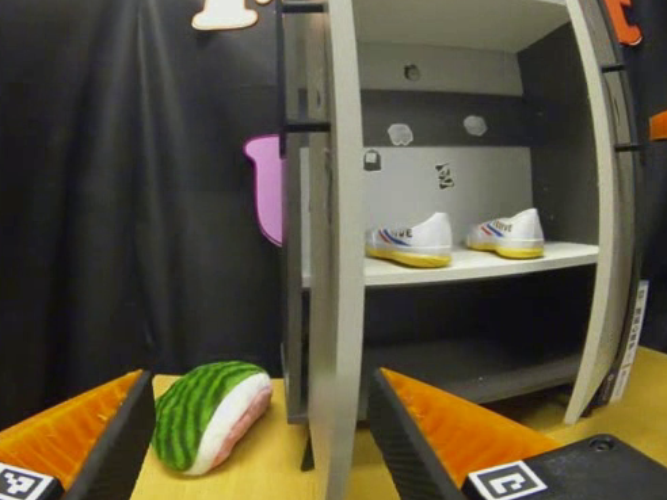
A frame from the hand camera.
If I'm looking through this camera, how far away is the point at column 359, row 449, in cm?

Depth: 56.8 cm.

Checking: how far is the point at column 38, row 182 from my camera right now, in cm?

Maybe 58.6 cm.

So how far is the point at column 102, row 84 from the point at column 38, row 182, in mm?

I get 393 mm.

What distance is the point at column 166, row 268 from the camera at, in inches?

39.3 in.

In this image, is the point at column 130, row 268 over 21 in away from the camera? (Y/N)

Y

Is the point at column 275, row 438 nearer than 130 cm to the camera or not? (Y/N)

Y

